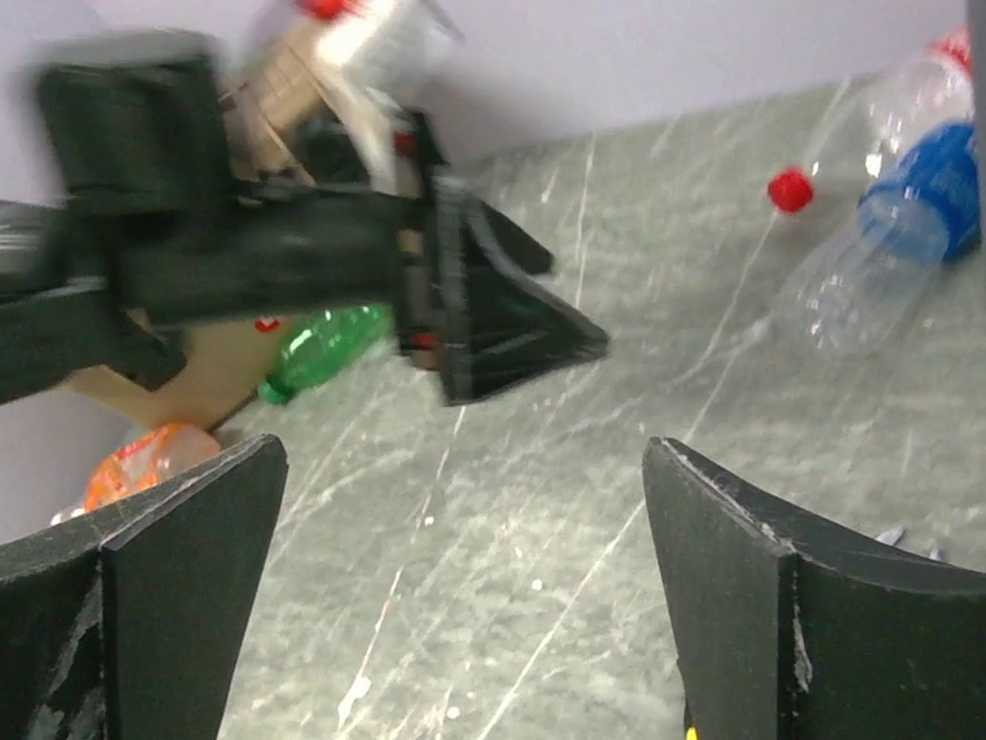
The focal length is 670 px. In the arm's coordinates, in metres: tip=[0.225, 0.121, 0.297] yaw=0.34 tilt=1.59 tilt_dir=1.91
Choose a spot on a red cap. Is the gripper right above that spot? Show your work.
Red cap: at (788, 188)
Where the gripper would land: (750, 730)
Error right in the image ≈ 0.118 m
Error up in the image ≈ 0.337 m
Image right, in the arm's axes = (cos(yaw), sin(yaw)) = (cos(0.34), sin(0.34)) = (0.943, 0.333)
Image up, in the arm's axes = (-sin(yaw), cos(yaw)) = (-0.333, 0.943)
Move = error right × image right + error up × image up = 0.118 × (0.943, 0.333) + 0.337 × (-0.333, 0.943) = (-0.001, 0.357) m
New position = tip + move = (0.225, 0.121) + (-0.001, 0.357) = (0.224, 0.478) m
Length of the move = √((-0.001)² + 0.357²) = 0.357 m
Lined up (within 0.02 m)? 0.357 ≥ 0.02, so no
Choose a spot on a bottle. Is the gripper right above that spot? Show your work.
Bottle: at (855, 285)
Where the gripper would land: (750, 730)
Error right in the image ≈ 0.135 m
Error up in the image ≈ 0.260 m
Image right, in the arm's axes = (cos(yaw), sin(yaw)) = (cos(0.34), sin(0.34)) = (0.943, 0.333)
Image up, in the arm's axes = (-sin(yaw), cos(yaw)) = (-0.333, 0.943)
Move = error right × image right + error up × image up = 0.135 × (0.943, 0.333) + 0.260 × (-0.333, 0.943) = (0.041, 0.290) m
New position = tip + move = (0.225, 0.121) + (0.041, 0.290) = (0.266, 0.411) m
Length of the move = √(0.041² + 0.290²) = 0.293 m
Lined up (within 0.02 m)? 0.293 ≥ 0.02, so no
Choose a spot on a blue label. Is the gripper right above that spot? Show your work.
Blue label: at (932, 176)
Where the gripper would land: (750, 730)
Error right in the image ≈ 0.192 m
Error up in the image ≈ 0.277 m
Image right, in the arm's axes = (cos(yaw), sin(yaw)) = (cos(0.34), sin(0.34)) = (0.943, 0.333)
Image up, in the arm's axes = (-sin(yaw), cos(yaw)) = (-0.333, 0.943)
Move = error right × image right + error up × image up = 0.192 × (0.943, 0.333) + 0.277 × (-0.333, 0.943) = (0.089, 0.325) m
New position = tip + move = (0.225, 0.121) + (0.089, 0.325) = (0.314, 0.446) m
Length of the move = √(0.089² + 0.325²) = 0.337 m
Lined up (within 0.02 m)? 0.337 ≥ 0.02, so no
